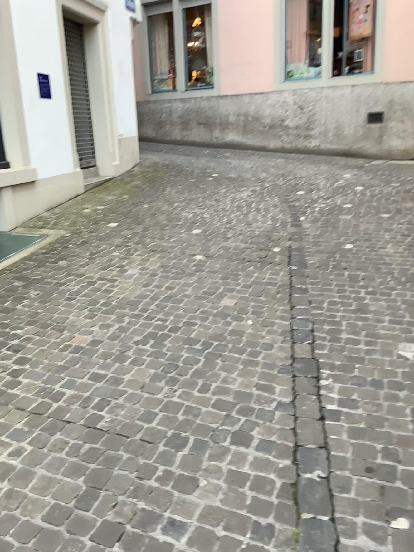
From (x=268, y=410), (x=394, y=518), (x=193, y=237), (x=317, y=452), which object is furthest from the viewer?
(x=193, y=237)

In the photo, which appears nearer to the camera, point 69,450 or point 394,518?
point 394,518

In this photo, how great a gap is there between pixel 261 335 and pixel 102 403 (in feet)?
3.57

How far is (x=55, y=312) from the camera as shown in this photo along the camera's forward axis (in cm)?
343

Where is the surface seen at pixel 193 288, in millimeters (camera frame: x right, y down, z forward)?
(-100, 96, 3769)

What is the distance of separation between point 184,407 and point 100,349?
0.76 m

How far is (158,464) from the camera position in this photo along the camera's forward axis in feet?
6.80

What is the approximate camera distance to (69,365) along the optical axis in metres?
2.78

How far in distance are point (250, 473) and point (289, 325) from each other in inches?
51.6

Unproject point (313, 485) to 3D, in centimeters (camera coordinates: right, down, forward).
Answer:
(41, 81, 195)

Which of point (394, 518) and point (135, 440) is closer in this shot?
point (394, 518)

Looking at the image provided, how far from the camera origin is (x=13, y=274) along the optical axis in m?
4.11

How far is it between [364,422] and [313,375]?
17.2 inches

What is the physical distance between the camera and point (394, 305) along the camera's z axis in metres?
3.38

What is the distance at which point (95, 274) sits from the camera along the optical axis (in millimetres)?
4079

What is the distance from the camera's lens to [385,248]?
4391mm

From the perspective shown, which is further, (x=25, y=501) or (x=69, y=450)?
(x=69, y=450)

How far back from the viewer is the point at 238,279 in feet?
12.9

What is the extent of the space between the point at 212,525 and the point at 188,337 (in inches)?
53.7

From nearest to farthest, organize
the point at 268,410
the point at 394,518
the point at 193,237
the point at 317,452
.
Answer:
1. the point at 394,518
2. the point at 317,452
3. the point at 268,410
4. the point at 193,237

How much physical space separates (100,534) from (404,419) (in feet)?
4.54

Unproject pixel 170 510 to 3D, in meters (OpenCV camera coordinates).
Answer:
(-0.13, 0.86, 1.85)

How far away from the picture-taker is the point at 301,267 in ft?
13.6
